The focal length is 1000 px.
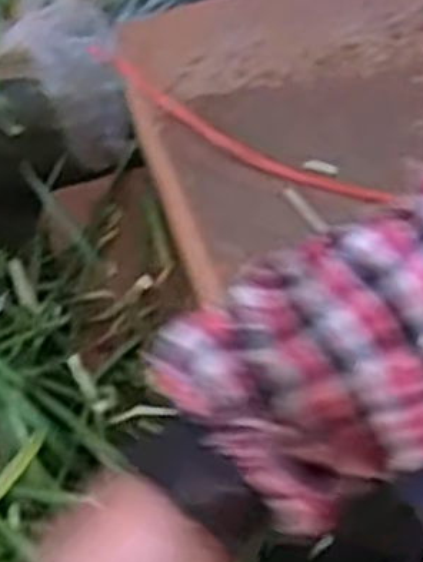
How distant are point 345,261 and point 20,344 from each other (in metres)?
0.453

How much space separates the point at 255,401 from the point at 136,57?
534 millimetres

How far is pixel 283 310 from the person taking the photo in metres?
0.372

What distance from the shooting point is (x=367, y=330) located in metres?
0.355

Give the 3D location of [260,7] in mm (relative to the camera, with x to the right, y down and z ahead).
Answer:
(40, -224, 820)

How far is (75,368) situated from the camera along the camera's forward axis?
29.65 inches

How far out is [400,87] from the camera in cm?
78.9

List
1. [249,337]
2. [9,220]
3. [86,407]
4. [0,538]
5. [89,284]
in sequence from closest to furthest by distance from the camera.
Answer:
[249,337]
[0,538]
[86,407]
[89,284]
[9,220]

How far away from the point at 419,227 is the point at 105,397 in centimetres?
43.6

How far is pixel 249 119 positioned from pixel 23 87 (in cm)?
22.8

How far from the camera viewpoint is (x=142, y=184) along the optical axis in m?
0.900

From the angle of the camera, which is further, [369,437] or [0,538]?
[0,538]

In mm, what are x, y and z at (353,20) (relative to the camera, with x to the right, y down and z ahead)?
(116, -213, 818)

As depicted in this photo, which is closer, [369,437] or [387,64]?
[369,437]

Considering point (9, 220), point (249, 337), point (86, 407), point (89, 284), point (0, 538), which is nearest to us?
point (249, 337)

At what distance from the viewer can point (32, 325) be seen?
2.543ft

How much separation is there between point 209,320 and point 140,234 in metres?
0.503

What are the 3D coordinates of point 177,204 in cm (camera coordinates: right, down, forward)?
(-2.6, -5.9, 77.8)

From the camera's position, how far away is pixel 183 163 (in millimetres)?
756

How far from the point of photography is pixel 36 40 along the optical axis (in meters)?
0.882

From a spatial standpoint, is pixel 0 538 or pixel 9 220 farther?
pixel 9 220

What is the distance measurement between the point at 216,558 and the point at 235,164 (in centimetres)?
43.7

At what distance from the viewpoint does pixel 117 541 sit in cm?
35.1
